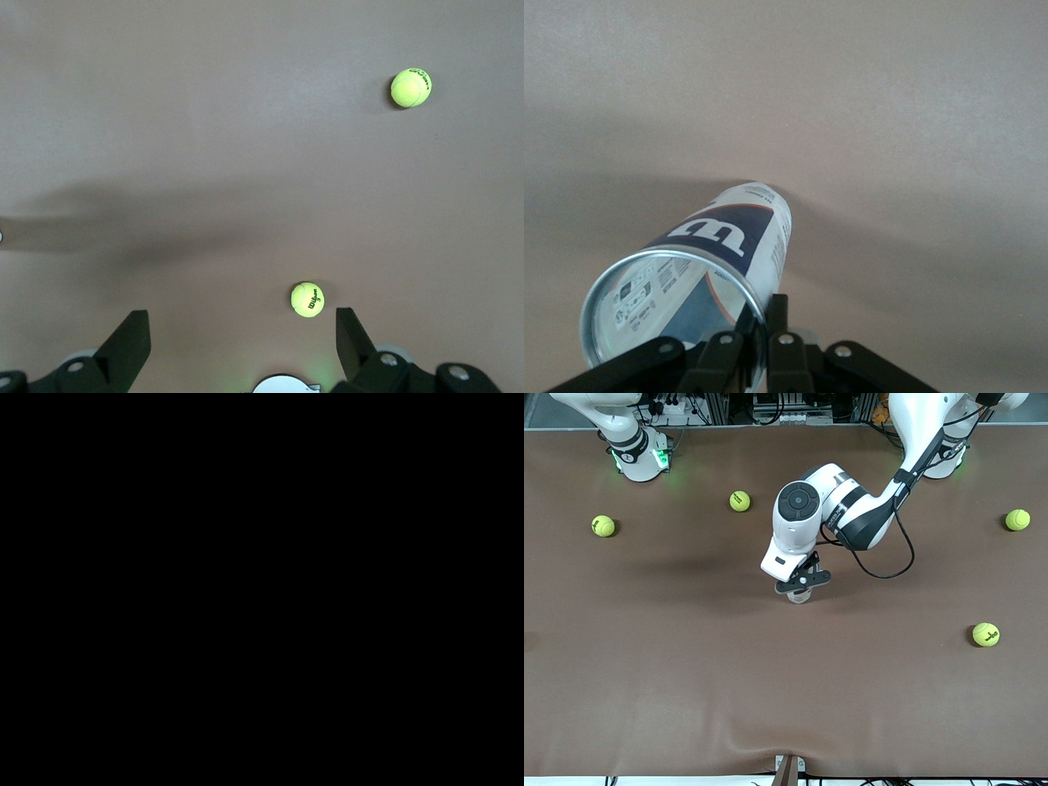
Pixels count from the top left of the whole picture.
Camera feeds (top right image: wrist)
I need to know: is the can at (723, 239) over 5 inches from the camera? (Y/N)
Y.
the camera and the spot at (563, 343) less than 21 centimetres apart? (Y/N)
N.
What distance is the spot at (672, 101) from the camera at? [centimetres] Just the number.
31
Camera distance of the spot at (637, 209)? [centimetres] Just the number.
33
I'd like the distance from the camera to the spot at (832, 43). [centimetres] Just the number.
30
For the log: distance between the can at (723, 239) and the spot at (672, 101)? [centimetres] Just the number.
21
